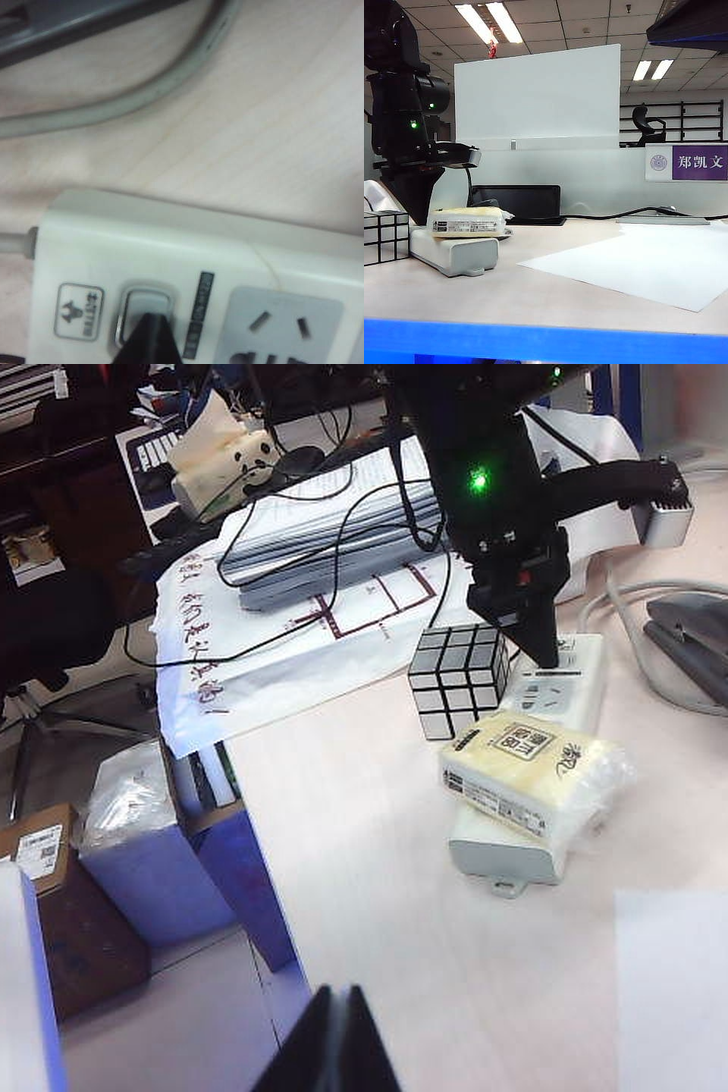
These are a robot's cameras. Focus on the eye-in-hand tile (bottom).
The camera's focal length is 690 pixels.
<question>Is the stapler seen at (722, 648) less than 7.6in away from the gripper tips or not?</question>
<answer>no</answer>
